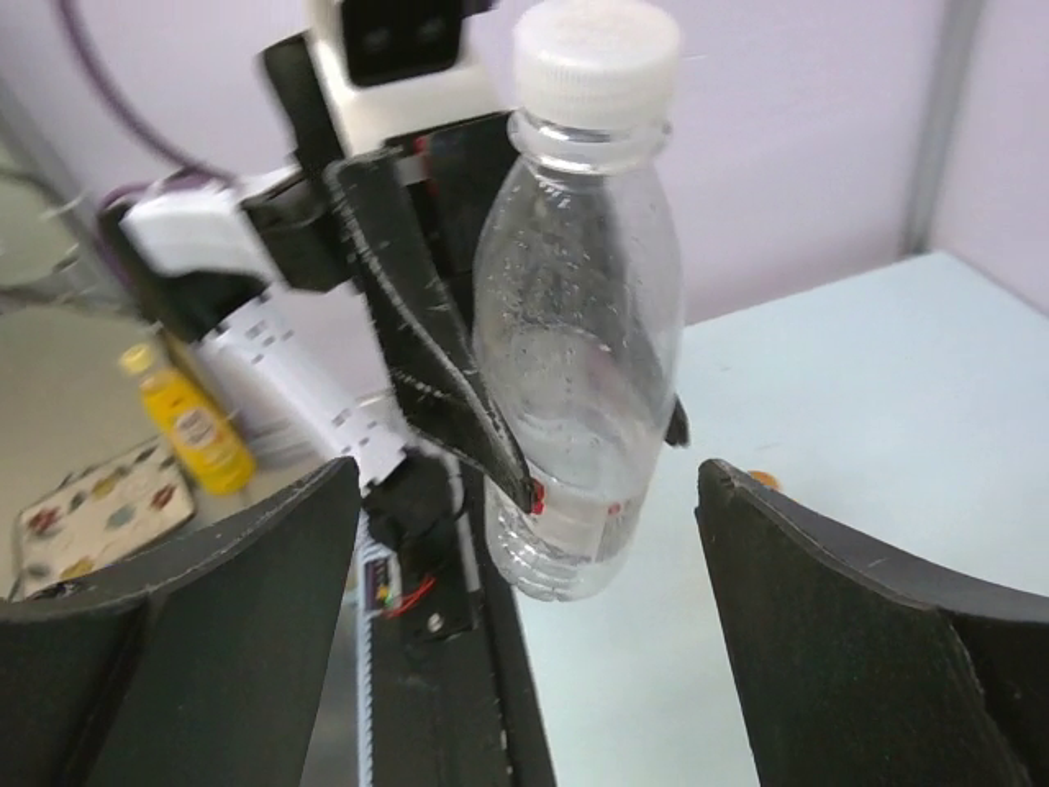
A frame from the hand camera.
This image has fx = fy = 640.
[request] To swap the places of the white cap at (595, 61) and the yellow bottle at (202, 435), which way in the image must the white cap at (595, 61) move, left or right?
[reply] Left
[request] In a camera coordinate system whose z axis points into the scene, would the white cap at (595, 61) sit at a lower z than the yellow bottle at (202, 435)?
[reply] Yes
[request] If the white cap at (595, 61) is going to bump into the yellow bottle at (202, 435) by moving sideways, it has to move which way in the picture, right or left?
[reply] Left
